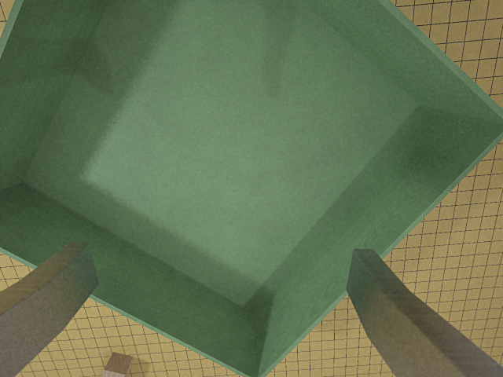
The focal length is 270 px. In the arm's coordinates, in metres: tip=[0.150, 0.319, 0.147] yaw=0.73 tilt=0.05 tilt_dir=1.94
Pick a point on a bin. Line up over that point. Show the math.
Bin: pixel (227, 155)
Where the gripper would land: (236, 170)
Offset right in the picture ≈ -0.008 m
Offset up in the picture ≈ 0.014 m
Picture right, in the arm's axes = (cos(yaw), sin(yaw)) = (cos(0.73), sin(0.73)) = (0.745, 0.667)
Picture up, in the arm's axes = (-sin(yaw), cos(yaw)) = (-0.667, 0.745)
Move = offset right · picture right + offset up · picture up = -0.008 · (0.745, 0.667) + 0.014 · (-0.667, 0.745) = (-0.015, 0.005) m
Target = tip + move = (0.150, 0.319) + (-0.015, 0.005) = (0.135, 0.324) m
Length of the move = √((-0.015)² + 0.005²) = 0.016 m
Lined up before the move (within 0.02 m)? 0.016 < 0.02, so yes
